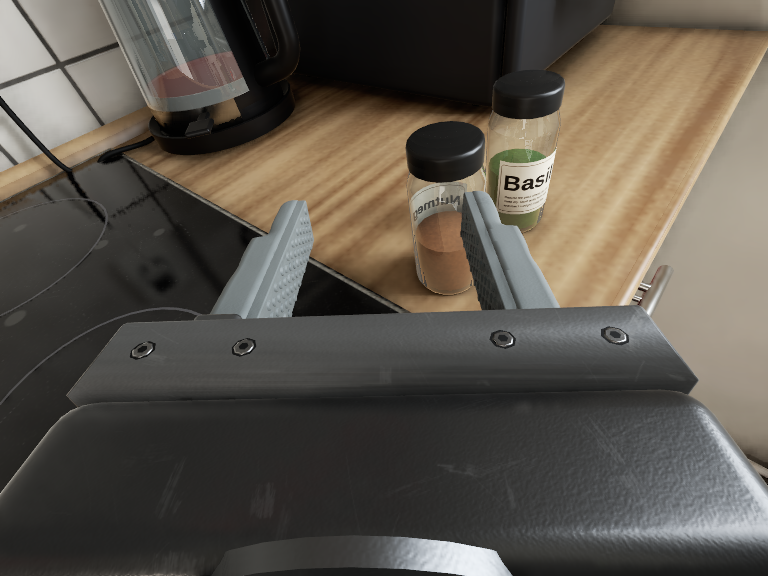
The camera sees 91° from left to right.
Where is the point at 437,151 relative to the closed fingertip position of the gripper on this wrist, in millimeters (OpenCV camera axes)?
(24, -33, 14)

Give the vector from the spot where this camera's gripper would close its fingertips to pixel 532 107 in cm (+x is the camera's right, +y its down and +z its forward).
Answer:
(8.0, -6.7, 4.2)

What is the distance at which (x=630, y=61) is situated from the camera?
43.0 centimetres

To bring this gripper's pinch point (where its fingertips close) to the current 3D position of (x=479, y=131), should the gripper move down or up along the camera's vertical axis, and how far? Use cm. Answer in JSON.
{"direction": "up", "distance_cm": 4.5}

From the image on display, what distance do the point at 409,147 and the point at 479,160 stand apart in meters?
0.03

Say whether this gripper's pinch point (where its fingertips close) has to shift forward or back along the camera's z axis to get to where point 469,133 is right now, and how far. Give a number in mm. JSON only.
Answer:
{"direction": "forward", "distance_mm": 21}

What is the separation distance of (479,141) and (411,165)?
33 millimetres

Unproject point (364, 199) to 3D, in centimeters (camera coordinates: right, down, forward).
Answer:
(-1.7, -7.6, 32.4)

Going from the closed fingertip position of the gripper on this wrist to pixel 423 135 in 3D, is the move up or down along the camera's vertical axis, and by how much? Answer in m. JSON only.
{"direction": "up", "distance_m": 0.046}

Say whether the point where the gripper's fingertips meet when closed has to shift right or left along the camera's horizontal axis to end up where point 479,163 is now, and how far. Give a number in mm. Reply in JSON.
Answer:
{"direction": "right", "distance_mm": 45}

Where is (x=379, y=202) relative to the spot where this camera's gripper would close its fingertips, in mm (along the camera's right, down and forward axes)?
(-4, -42, 157)

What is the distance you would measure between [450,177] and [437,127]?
1.30 inches

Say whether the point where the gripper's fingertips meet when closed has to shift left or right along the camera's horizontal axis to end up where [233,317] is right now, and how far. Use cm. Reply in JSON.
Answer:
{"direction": "left", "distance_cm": 3.9}

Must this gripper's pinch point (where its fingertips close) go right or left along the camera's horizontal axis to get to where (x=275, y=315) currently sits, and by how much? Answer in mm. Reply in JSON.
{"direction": "left", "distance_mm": 33}

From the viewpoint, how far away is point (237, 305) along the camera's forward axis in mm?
104

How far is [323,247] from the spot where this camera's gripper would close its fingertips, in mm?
137

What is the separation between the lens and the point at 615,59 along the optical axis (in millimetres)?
439

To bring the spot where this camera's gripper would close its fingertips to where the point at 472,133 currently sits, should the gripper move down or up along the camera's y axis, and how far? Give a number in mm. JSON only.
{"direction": "up", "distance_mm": 44}

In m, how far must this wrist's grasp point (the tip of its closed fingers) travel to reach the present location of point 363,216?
0.15

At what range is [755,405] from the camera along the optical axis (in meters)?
0.75
